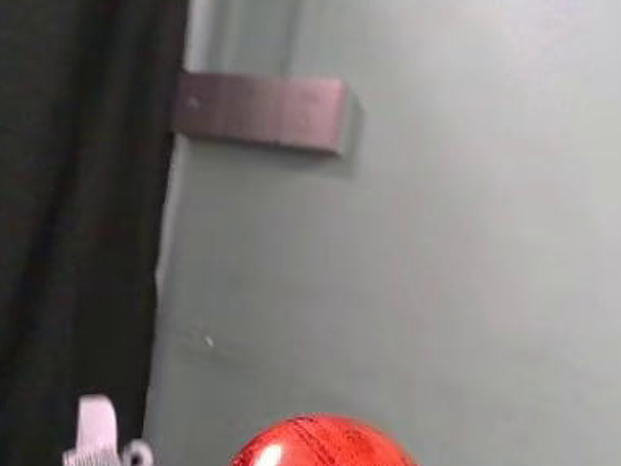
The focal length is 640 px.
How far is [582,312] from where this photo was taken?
2.385ft

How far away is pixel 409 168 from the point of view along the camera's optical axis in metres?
0.811

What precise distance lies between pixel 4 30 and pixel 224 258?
0.402m

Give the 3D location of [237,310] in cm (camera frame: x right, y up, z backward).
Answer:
(-10.6, -11.2, -91.7)

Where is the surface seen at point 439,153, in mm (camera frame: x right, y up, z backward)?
(155, 95, -796)

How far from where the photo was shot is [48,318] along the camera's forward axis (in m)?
0.885

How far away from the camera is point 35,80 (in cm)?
79.9

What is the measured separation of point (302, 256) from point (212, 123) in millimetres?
221

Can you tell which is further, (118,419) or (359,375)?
(118,419)

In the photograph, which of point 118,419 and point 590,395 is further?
point 118,419

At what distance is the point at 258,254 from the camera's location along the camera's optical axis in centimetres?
90.2

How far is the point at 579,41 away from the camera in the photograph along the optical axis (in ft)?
2.398

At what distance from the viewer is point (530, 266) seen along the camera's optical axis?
0.751 meters

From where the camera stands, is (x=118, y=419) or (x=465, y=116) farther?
(x=118, y=419)

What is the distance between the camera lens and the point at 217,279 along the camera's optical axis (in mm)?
931

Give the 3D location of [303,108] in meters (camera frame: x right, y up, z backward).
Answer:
(-0.009, 0.157, -0.830)

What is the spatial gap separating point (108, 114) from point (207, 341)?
0.350 m

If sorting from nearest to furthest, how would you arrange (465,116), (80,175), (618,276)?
1. (618,276)
2. (465,116)
3. (80,175)

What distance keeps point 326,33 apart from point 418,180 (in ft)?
0.749

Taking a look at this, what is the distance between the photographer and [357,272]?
0.841m

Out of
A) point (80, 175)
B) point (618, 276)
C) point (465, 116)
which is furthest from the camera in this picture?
point (80, 175)

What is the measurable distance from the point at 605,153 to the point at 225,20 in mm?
526

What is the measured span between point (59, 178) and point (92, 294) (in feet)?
0.567
